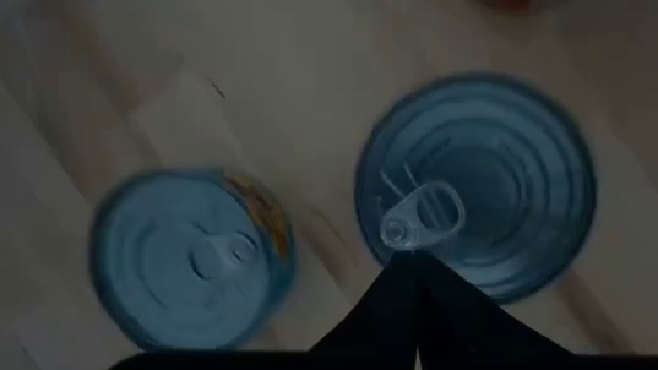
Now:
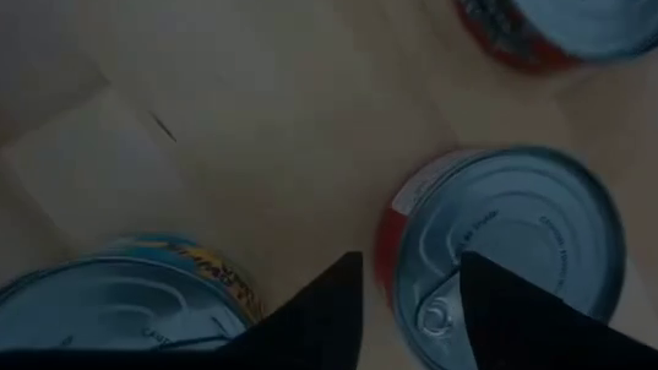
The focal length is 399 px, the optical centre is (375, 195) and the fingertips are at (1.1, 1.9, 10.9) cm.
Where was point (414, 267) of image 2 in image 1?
[376, 187]
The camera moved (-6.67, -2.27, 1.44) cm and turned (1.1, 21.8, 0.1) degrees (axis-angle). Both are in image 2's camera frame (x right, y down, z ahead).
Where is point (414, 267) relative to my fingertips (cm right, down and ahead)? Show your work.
In image 1: (376, 187)
Lens distortion: small
Without the rotation = (376, 187) rotated by (-1.1, -21.8, -0.1) degrees = (217, 195)
Shift in x = 217 - 414 = -197 px
Pixels from centre = 217 - 375 = -158 px
Depth = (focal length * move right - pixels from centre * move ahead) / shift = (399 * (-6.67) - (-158) * 1.44) / (-197) = (-2661.33 - (-227.52)) / (-197) = -2433.81 / (-197) = 12.4 cm
Right of the camera = (x - centre x) * depth / focal length = (414 - 375) * 12.4 / 399 = 1.2 cm
Down from the camera = (y - centre y) * depth / focal length = (267 - 195) * 12.4 / 399 = 2.2 cm
From the fingertips = (right, down, depth) - fingertips = (1.2, 2.2, 12.4) - (1.1, 1.9, 10.9) = (0.1, 0.3, 1.5) cm
Between the fingers? maybe
